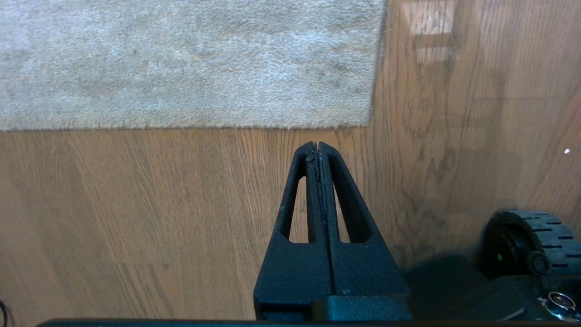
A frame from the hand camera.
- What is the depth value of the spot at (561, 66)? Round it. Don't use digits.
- forty centimetres
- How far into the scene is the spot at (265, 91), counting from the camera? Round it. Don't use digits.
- forty-two centimetres
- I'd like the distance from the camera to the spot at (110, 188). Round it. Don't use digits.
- fifty-two centimetres
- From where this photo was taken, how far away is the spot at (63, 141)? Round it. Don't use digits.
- forty-nine centimetres
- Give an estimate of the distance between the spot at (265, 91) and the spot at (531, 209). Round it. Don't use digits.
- forty-nine centimetres
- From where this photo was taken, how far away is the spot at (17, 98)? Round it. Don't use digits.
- forty-five centimetres
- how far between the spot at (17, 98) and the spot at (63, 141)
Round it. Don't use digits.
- eight centimetres
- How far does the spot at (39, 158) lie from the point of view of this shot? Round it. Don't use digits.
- fifty-one centimetres
